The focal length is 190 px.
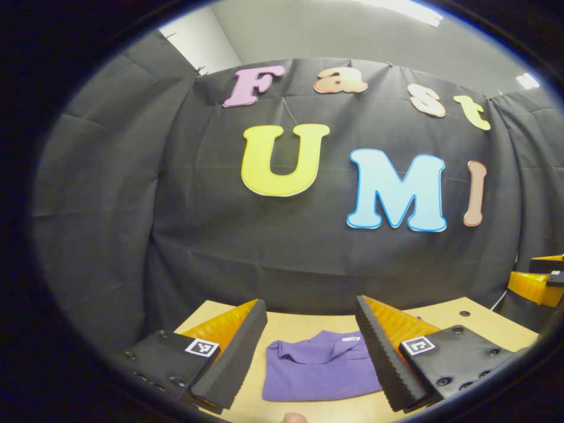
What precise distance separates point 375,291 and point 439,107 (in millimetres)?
1062

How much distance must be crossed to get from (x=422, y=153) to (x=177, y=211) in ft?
3.755

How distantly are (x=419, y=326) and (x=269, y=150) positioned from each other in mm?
786

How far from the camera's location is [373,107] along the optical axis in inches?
25.96

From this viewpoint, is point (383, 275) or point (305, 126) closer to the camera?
point (383, 275)

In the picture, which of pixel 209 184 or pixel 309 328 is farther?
pixel 209 184

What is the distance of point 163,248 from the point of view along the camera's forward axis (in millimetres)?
829

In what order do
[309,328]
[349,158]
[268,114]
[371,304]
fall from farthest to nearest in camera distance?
[268,114] > [349,158] > [309,328] > [371,304]

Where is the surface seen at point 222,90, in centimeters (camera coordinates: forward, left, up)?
(89.3, 40.5, 83.7)

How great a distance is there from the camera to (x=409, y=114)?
0.607 metres

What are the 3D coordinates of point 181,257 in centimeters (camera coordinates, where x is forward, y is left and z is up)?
(79.5, 49.3, -24.1)

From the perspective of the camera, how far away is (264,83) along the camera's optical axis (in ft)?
2.816

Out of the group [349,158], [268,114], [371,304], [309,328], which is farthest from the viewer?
[268,114]

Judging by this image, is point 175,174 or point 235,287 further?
point 175,174

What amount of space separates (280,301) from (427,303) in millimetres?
646

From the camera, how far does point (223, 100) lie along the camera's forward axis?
0.877m

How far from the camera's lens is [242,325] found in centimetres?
9.4

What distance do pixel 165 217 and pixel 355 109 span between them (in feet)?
3.545

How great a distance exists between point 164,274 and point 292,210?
2.660 ft

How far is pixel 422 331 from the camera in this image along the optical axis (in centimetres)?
5.8

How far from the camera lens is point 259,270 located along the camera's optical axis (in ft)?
2.288

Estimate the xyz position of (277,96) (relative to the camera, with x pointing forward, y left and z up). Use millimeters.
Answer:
(805, 52, 672)

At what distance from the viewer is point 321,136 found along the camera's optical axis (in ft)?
2.313
